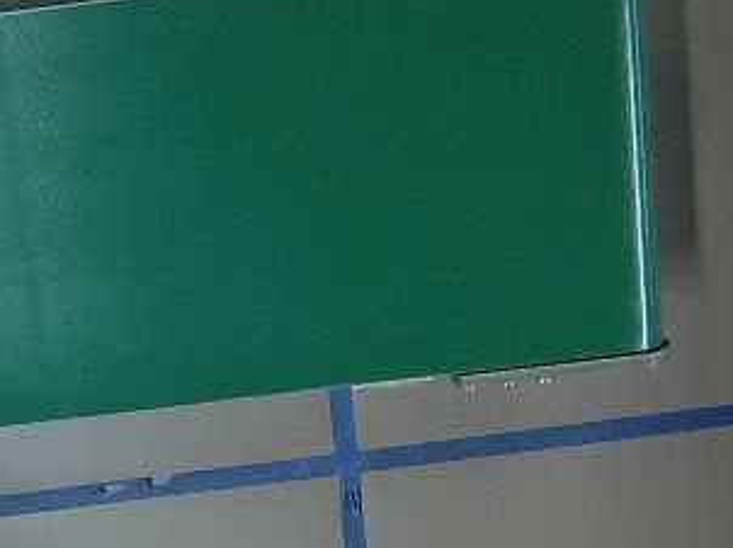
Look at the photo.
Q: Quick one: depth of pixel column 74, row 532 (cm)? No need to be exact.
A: 50 centimetres.
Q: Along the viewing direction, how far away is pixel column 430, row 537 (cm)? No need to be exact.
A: 51 centimetres.
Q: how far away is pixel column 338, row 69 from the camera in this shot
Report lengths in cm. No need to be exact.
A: 39 centimetres.
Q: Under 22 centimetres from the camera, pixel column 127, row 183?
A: No.
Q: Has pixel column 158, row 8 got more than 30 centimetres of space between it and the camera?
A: Yes.
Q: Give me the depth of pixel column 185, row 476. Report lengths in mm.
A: 496 millimetres.
